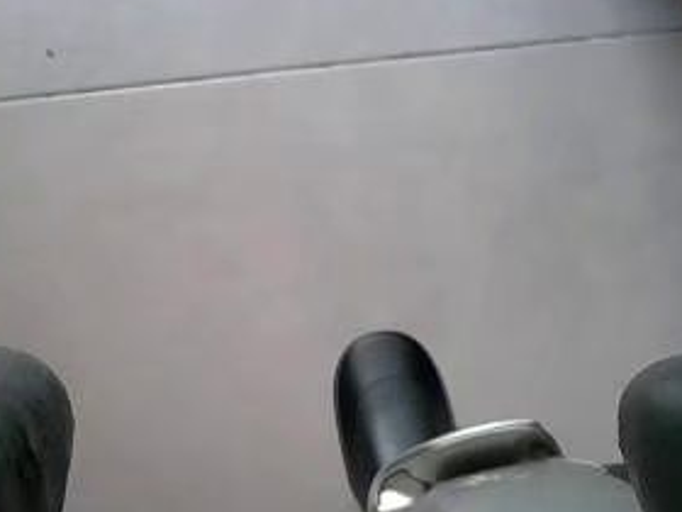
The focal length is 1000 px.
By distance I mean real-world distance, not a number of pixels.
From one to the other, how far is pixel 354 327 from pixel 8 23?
30.8 cm

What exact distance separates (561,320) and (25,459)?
1.967 feet

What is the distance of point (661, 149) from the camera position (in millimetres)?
666

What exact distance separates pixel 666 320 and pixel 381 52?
255 millimetres

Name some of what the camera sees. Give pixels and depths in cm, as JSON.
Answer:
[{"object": "grey tiled floor", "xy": [157, 164], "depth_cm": 66.3}]

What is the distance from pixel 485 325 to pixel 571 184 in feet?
0.351

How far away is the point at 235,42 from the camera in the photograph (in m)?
0.669

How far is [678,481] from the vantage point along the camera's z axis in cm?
8.7

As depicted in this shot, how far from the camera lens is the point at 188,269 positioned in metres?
0.657

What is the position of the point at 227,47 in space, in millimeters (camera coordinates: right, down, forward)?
(-75, -135, 669)

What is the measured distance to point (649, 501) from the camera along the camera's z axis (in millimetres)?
95

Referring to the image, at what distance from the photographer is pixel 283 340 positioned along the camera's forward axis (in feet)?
2.140

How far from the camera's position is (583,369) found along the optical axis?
65.2 centimetres

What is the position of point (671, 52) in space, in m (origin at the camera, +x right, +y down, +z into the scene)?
(0.213, -0.129, 0.671)

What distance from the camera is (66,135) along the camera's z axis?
66.6cm
